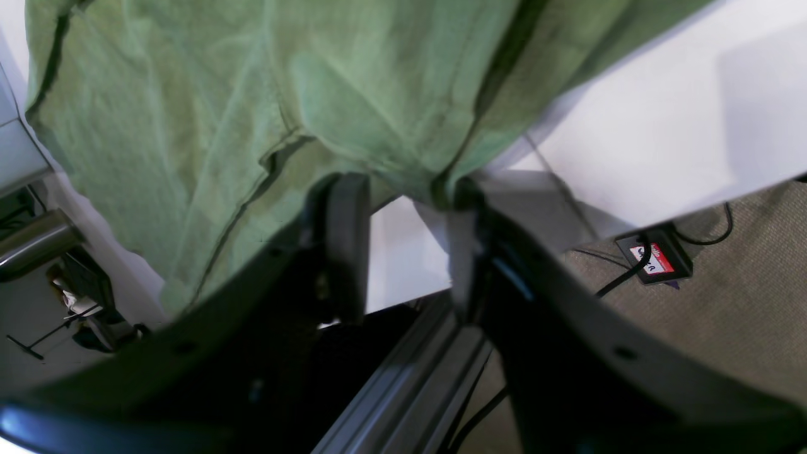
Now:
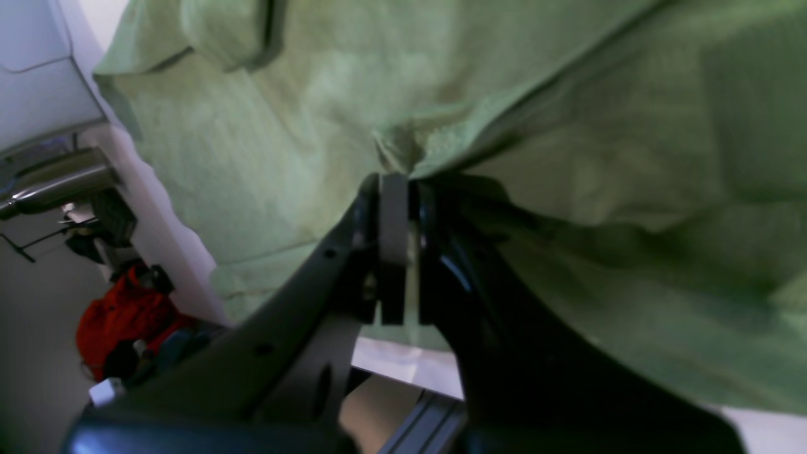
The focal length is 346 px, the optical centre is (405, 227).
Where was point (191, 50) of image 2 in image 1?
[58, 28]
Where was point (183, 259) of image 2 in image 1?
[150, 296]
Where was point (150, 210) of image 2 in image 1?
[111, 253]
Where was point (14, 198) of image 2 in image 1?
out of view
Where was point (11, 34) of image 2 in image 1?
out of view
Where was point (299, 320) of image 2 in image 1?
on the gripper
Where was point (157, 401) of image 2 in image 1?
on the gripper
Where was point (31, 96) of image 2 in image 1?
out of view
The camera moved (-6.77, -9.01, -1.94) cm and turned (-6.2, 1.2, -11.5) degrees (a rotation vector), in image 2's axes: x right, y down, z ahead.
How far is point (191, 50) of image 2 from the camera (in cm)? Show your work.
In image 1: (58, 28)
Lens distortion: too large to triangulate
Depth ≈ 23.1 cm
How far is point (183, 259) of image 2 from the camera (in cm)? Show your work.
In image 1: (150, 296)
Lens distortion: small
With the camera's turn undone = (150, 296) rotated by (6.2, -1.2, 11.5) degrees = (136, 206)
Disparity in y = 206 - 259 = -53 px
Pixels from centre = 206 - 227 = -21 px
Depth = (focal length * move down - pixels from centre * move ahead) / disparity = (346 * (-9.01) - (-21) * (-1.94)) / (-53) = (-3117.46 - 40.74) / (-53) = -3158.2 / (-53) = 59.6 cm
